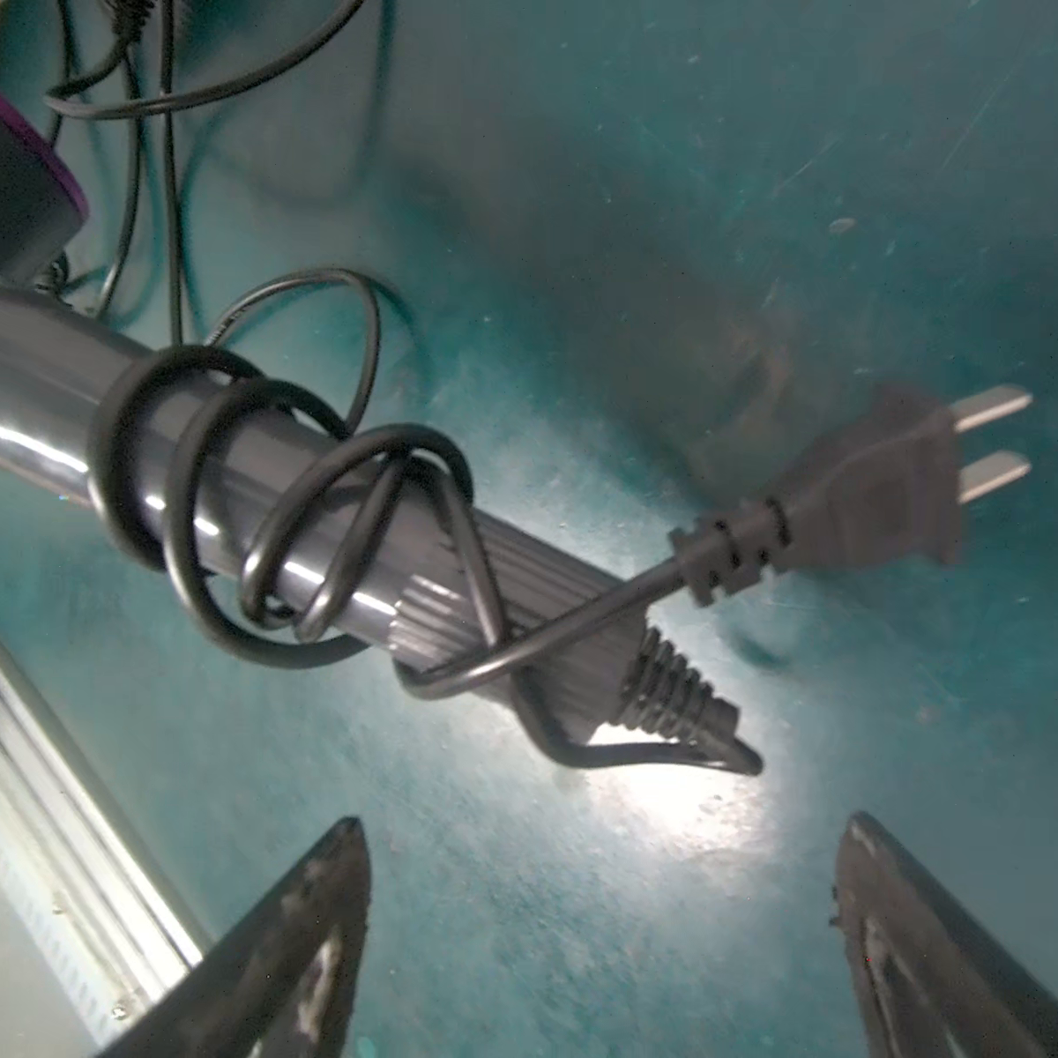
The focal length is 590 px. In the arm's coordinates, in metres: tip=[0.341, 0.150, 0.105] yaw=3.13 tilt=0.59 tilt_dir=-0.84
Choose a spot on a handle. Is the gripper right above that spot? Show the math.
Handle: pixel (3, 367)
Going straight down, the gripper lands at: (726, 682)
Error right in the image ≈ -0.109 m
Error up in the image ≈ 0.075 m
Image right, in the arm's axes = (cos(yaw), sin(yaw)) = (cos(3.13), sin(3.13)) = (-1.000, 0.012)
Image up, in the arm's axes = (-sin(yaw), cos(yaw)) = (-0.012, -1.000)
Move = error right × image right + error up × image up = -0.109 × (-1.000, 0.012) + 0.075 × (-0.012, -1.000) = (0.108, -0.076) m
Goal = tip + move = (0.341, 0.150) + (0.108, -0.076) = (0.449, 0.074) m
Distance to move = √(0.108² + (-0.076)²) = 0.132 m
Lined up (within 0.02 m)? 0.132 ≥ 0.02, so no
